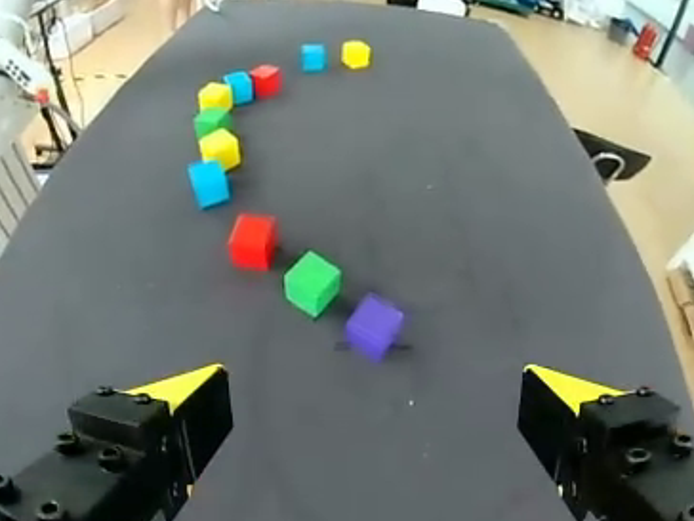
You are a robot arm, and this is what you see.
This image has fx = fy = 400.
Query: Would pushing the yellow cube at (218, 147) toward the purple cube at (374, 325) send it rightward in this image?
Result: Yes
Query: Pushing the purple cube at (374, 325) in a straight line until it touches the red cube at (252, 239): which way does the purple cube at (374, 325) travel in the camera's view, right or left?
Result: Left
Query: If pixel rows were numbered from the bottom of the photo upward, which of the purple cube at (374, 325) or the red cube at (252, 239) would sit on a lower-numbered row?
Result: The purple cube
